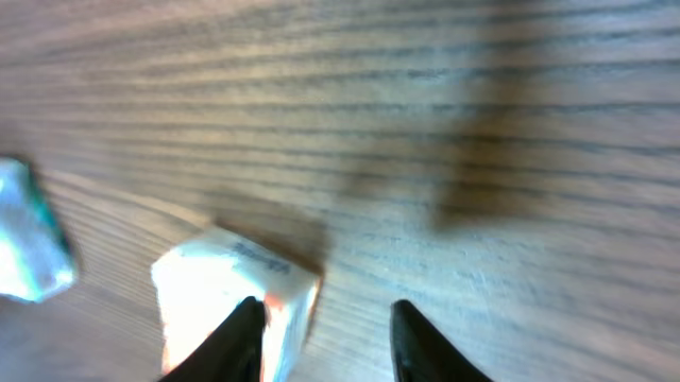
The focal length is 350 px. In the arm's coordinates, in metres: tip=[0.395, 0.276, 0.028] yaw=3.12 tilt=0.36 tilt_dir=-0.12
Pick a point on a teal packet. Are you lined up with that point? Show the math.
Teal packet: at (36, 259)
Going straight down, the gripper lands at: (369, 253)
Offset right in the picture ~ -0.177 m
Offset up in the picture ~ -0.035 m
Picture right, in the arm's axes = (cos(yaw), sin(yaw)) = (cos(3.12), sin(3.12)) = (-1.000, 0.022)
Picture up, in the arm's axes = (-sin(yaw), cos(yaw)) = (-0.022, -1.000)
Move = offset right * picture right + offset up * picture up = -0.177 * (-1.000, 0.022) + (-0.035) * (-0.022, -1.000) = (0.178, 0.031) m
New position = tip + move = (0.395, 0.276) + (0.178, 0.031) = (0.573, 0.307) m
Length of the move = sqrt(0.178**2 + 0.031**2) = 0.181 m
Lined up (within 0.02 m)? 0.181 >= 0.02, so no
